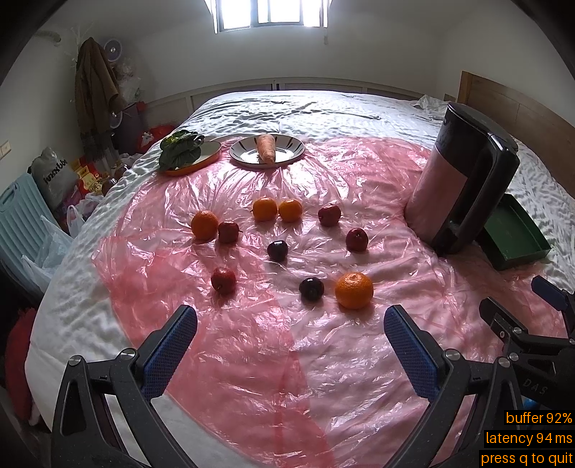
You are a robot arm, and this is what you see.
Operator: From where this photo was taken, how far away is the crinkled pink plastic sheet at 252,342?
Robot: 207 mm
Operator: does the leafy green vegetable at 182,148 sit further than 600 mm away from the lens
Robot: Nope
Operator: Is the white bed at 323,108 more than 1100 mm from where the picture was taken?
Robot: Nope
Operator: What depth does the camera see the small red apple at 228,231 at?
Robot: 321 mm
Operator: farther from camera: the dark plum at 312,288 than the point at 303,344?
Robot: Yep
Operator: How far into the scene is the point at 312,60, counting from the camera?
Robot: 1434 mm
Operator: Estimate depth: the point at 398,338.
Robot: 90 mm
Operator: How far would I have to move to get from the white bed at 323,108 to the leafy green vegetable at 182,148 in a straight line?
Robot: 695 mm
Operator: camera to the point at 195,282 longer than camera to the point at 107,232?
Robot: Nope
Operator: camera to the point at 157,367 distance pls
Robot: 65 mm
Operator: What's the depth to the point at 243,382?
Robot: 176 mm
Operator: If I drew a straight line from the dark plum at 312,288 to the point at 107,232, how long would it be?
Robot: 409 mm
